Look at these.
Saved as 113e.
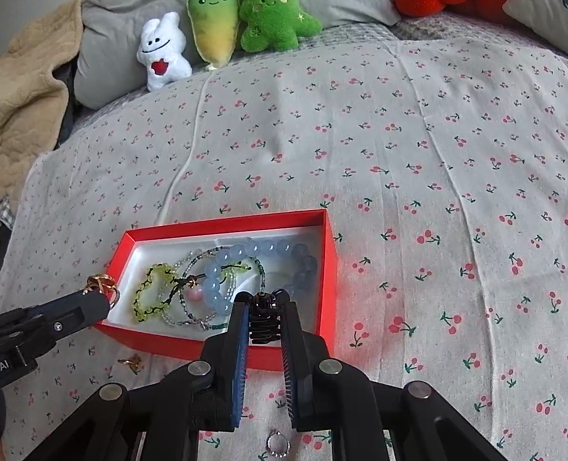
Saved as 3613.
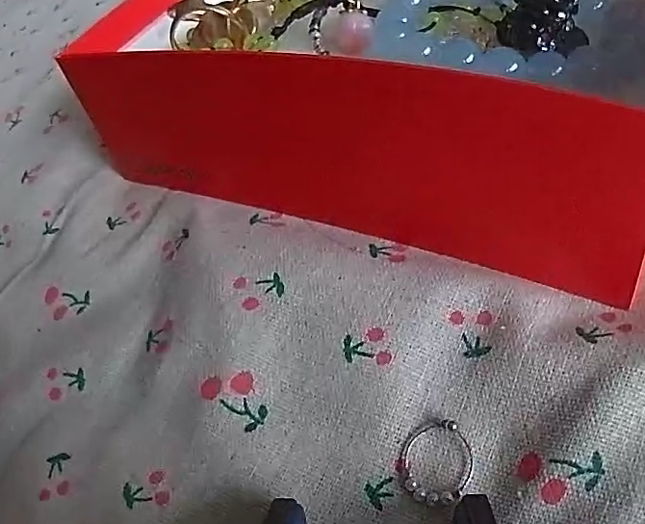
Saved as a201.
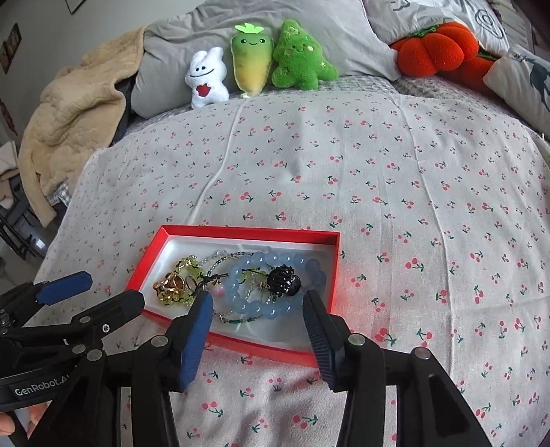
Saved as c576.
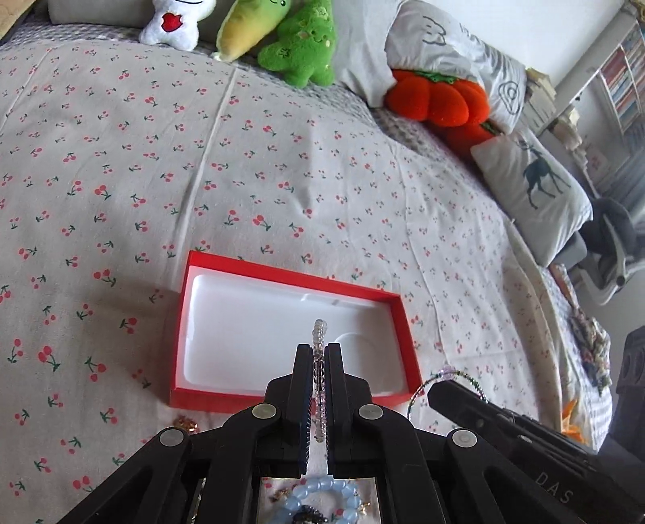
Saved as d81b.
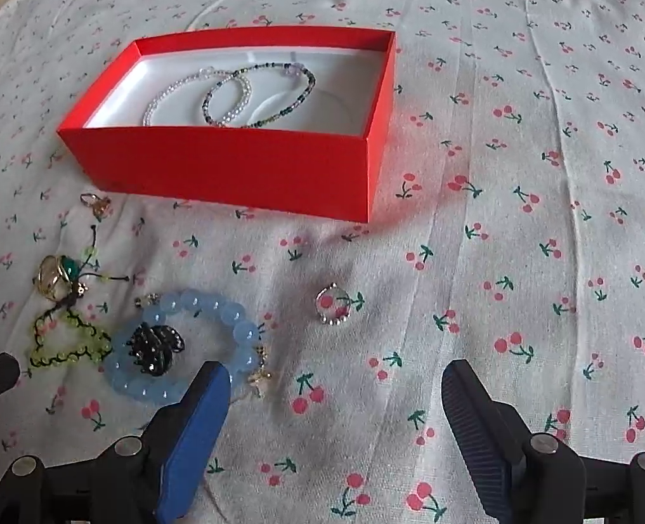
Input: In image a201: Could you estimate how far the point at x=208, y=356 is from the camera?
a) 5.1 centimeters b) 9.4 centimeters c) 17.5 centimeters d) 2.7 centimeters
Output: c
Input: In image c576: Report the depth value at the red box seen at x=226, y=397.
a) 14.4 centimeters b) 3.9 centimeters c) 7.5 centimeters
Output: a
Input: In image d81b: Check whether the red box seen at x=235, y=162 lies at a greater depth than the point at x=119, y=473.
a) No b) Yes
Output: b
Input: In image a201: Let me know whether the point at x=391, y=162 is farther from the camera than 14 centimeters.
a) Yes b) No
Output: a
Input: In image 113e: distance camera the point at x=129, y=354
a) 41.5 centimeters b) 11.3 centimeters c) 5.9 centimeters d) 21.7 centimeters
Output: d
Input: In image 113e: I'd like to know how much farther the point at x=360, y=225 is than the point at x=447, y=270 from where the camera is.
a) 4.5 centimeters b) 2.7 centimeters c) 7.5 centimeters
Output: a
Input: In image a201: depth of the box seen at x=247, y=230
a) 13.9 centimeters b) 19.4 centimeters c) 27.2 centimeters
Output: b
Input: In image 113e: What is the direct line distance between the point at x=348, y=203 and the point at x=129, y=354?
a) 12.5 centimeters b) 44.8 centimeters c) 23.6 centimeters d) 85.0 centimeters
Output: c
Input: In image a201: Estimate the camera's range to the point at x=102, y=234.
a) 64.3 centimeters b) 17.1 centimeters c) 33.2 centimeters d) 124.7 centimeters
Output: c
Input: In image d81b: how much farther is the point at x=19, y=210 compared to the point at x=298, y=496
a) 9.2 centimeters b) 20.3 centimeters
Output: a
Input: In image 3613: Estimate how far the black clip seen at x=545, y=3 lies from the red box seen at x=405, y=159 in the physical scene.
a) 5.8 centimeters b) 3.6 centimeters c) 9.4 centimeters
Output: a
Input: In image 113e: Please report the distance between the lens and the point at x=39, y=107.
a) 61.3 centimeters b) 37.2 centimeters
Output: a
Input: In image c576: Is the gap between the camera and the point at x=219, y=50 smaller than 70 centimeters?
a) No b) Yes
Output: b
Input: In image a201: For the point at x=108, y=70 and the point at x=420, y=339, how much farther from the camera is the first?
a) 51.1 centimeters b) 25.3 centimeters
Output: a
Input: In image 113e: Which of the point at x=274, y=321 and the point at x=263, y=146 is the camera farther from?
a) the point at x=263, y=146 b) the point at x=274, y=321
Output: a
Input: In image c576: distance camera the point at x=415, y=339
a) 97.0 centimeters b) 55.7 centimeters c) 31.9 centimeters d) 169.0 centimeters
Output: c
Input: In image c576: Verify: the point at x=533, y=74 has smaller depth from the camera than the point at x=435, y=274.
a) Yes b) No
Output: b
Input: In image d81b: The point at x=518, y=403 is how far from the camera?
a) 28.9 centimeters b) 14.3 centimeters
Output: b
